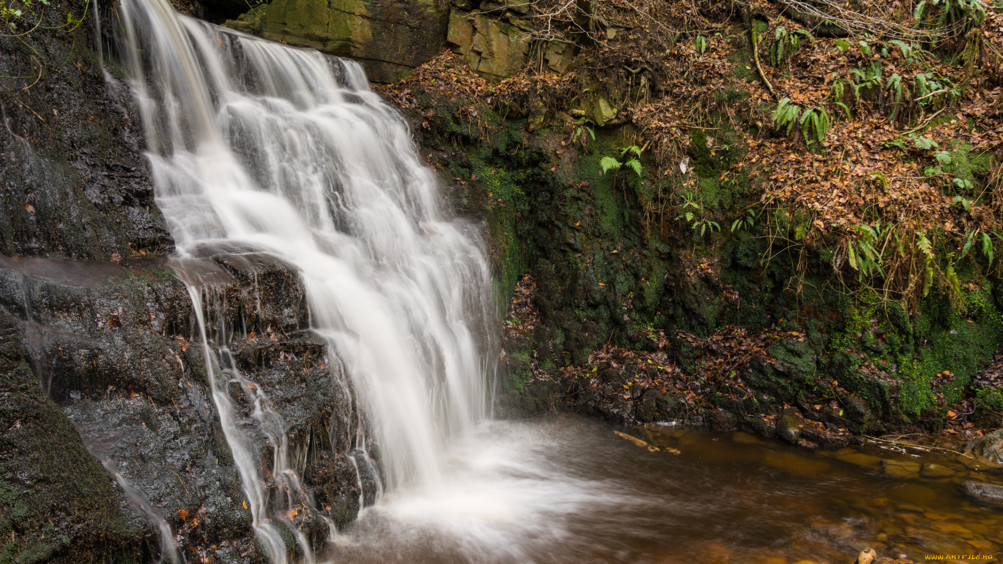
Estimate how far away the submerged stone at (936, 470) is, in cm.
604.3
